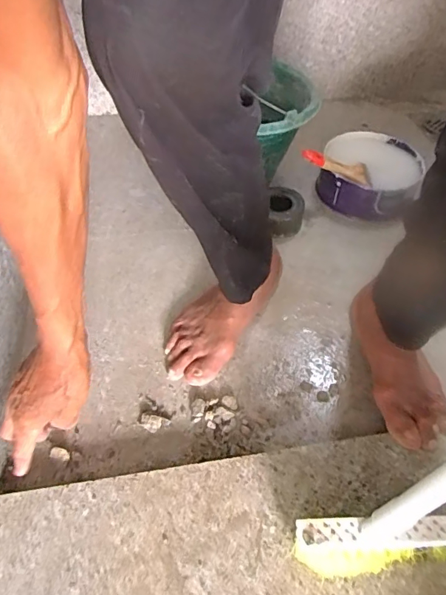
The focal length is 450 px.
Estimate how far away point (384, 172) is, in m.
0.770
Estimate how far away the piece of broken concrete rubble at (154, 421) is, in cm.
54.3
